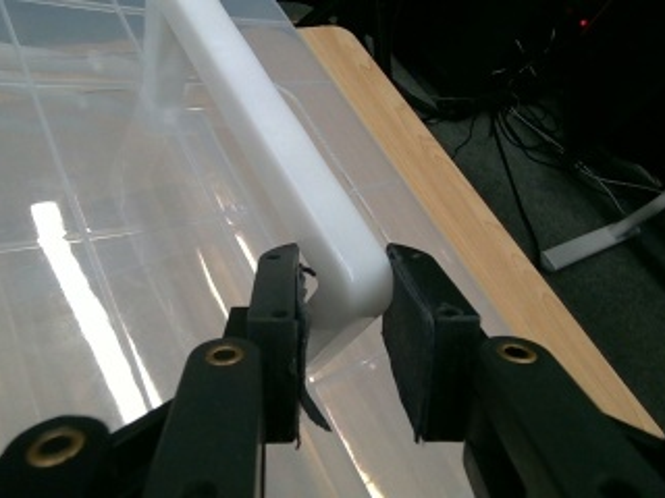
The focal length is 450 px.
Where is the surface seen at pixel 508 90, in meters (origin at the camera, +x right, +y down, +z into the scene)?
(0.642, -0.584, 1.696)

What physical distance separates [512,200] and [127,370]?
150.1cm

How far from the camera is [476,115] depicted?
1696mm

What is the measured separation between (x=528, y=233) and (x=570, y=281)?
7.42 inches

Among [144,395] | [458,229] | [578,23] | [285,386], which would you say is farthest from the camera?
[578,23]

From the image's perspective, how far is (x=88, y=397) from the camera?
0.732ft

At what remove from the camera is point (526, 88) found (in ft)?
5.863

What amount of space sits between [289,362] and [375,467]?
26.9 cm

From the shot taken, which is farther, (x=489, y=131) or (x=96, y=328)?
(x=489, y=131)

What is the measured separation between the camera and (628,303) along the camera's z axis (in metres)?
1.455

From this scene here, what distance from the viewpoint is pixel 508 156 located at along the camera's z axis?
1662 mm

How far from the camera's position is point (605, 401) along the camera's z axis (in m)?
0.408

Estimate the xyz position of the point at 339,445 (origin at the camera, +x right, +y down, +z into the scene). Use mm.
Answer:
(5, 134, 307)

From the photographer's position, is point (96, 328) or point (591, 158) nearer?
point (96, 328)

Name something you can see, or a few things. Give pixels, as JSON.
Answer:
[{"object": "lid", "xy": [21, 208]}, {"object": "white carry handle", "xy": [281, 156]}]

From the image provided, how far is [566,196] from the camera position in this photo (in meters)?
1.646

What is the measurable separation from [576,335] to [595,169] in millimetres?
1581

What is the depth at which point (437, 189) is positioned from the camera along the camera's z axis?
0.477 meters
